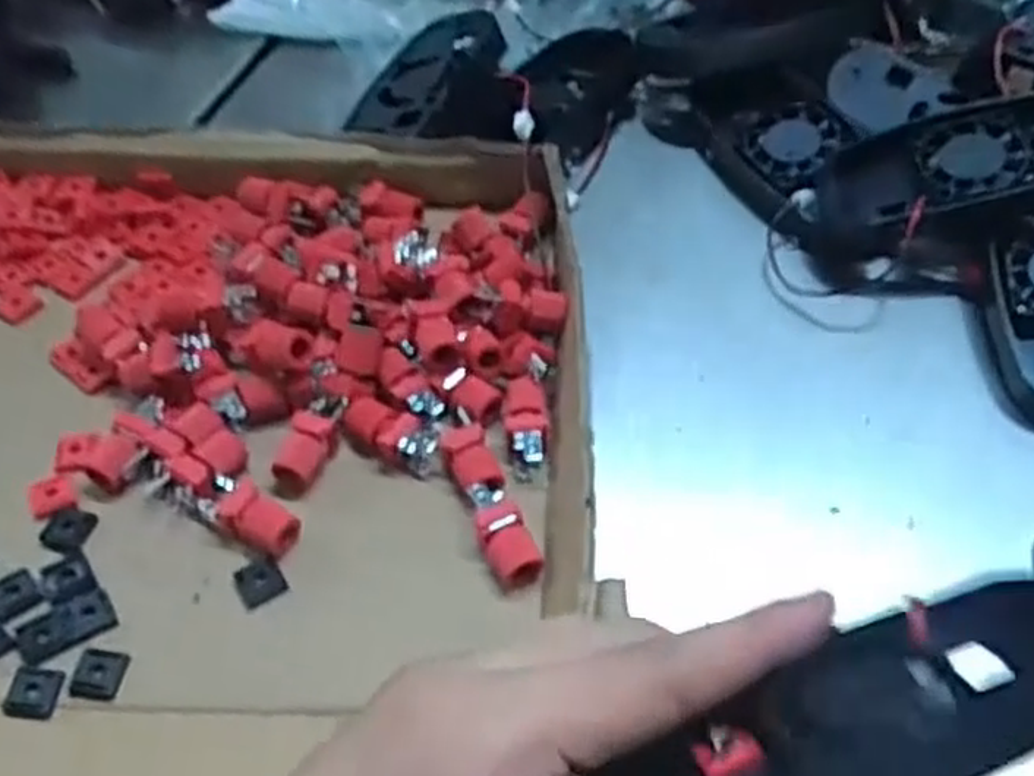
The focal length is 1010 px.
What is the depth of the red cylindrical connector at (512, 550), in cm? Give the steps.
Edges: (488, 506), (526, 584)
Real size ≈ 2.7 cm
Apparent size = √((526 − 488)² + (584 − 506)²) = 87 px
Distance from the camera = focal length × real size / apparent size = 1010 × 2.7 / 87 = 31.3 cm
